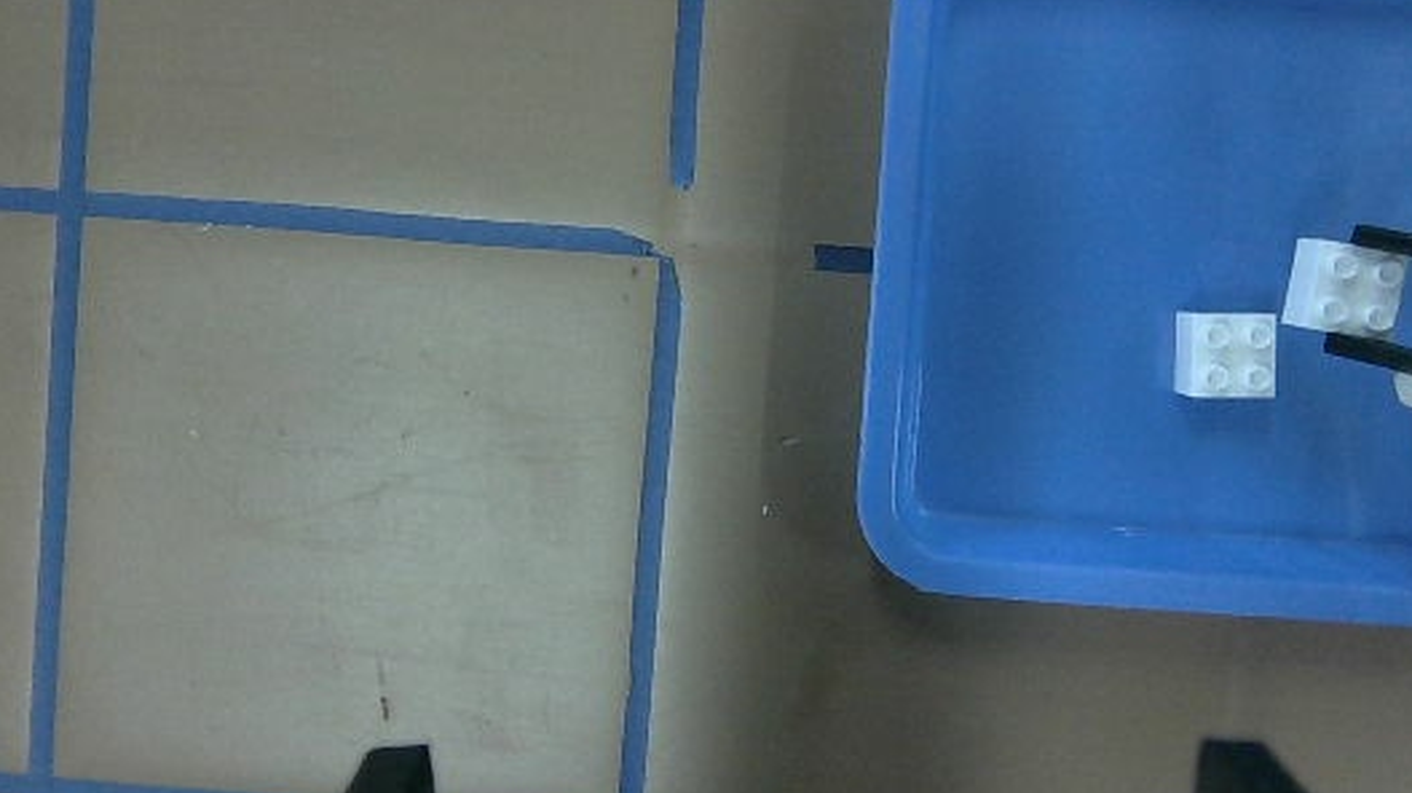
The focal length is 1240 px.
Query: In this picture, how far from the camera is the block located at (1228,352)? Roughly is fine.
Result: 0.47 m
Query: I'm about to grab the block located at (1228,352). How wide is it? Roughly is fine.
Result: 0.04 m
